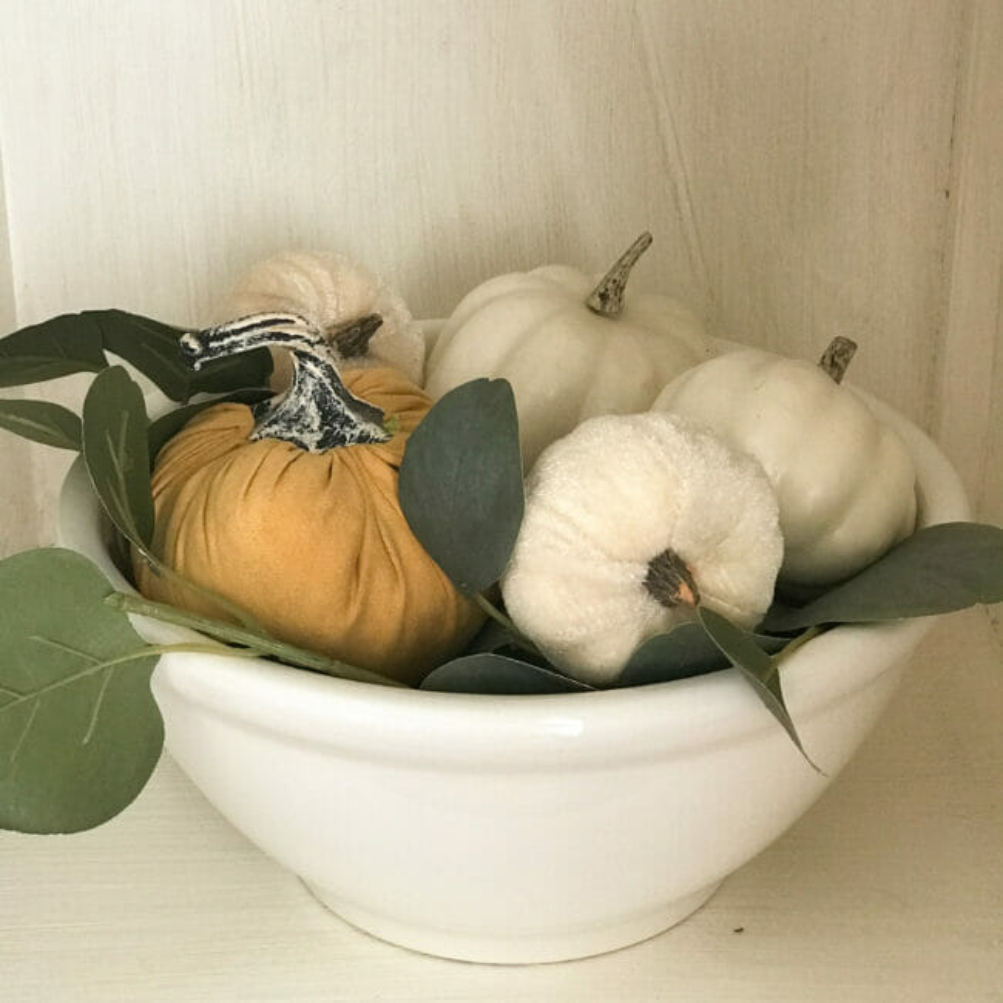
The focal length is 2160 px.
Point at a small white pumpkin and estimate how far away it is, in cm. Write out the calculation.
Pixel: (568, 344)
Edge pixels: (429, 357), (704, 338)
Span in pixels = sqrt((704 - 429)^2 + (357 - 338)^2) = 276 px
True span ≈ 9.1 cm
Depth = focal length * true span / span in pixels = 2160 * 9.1 / 276 = 71.2 cm
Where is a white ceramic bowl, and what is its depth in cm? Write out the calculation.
Pixel: (519, 775)
Edge pixels: (204, 793), (858, 744)
Span in pixels = sqrt((858 - 204)^2 + (793 - 744)^2) = 656 px
True span ≈ 18.0 cm
Depth = focal length * true span / span in pixels = 2160 * 18.0 / 656 = 59.3 cm
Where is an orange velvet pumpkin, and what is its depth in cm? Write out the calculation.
Pixel: (309, 522)
Edge pixels: (189, 337), (442, 661)
Span in pixels = sqrt((442 - 189)^2 + (661 - 337)^2) = 411 px
True span ≈ 12.0 cm
Depth = focal length * true span / span in pixels = 2160 * 12.0 / 411 = 63.1 cm
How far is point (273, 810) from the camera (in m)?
0.610
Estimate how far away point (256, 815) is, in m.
0.619
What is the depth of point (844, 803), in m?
0.738
